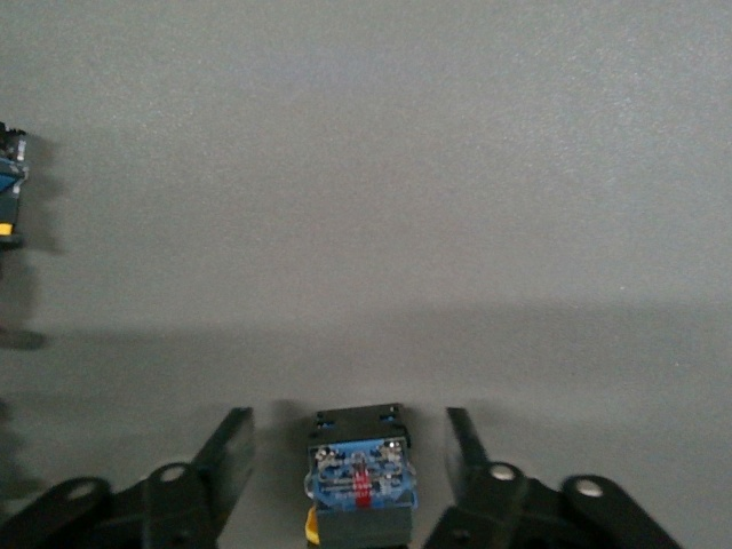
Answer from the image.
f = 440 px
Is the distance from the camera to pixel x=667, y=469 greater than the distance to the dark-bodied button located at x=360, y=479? yes
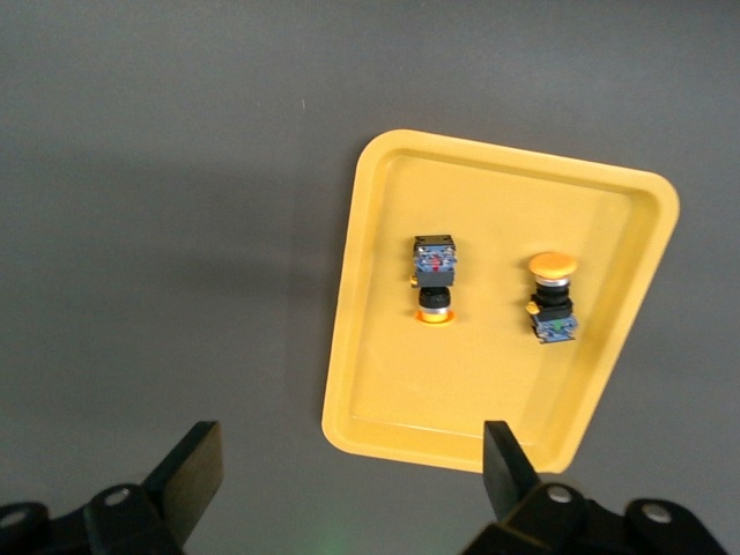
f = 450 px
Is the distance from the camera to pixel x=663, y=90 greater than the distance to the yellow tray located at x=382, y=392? no
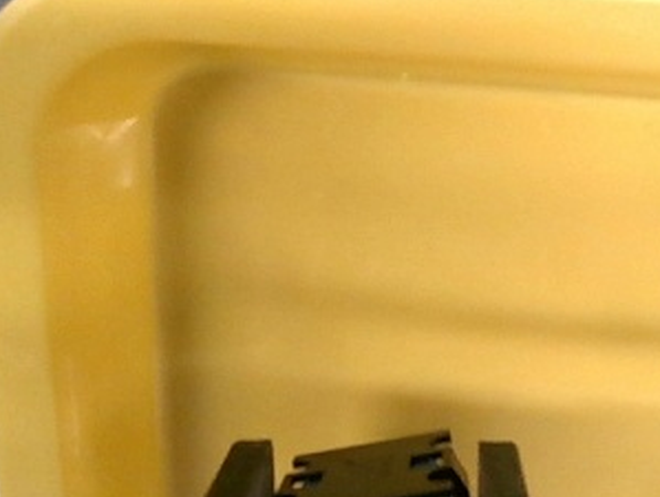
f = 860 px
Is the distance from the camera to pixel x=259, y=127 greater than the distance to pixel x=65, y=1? yes
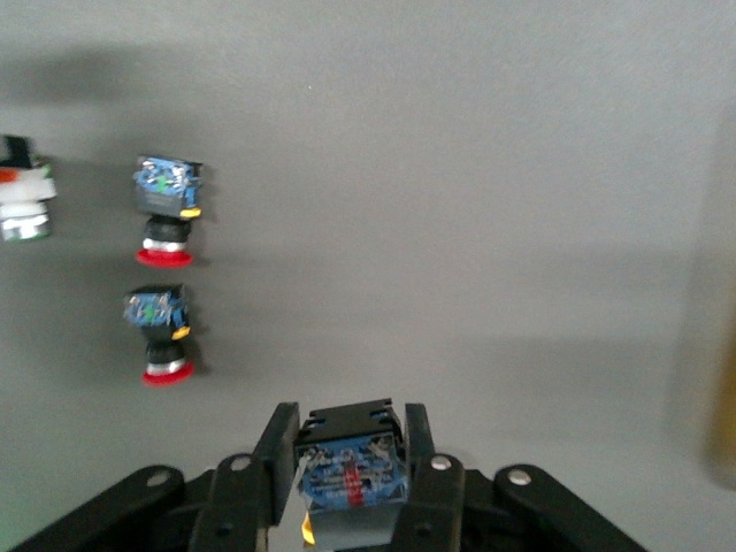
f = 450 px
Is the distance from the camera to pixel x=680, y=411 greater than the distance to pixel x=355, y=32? yes
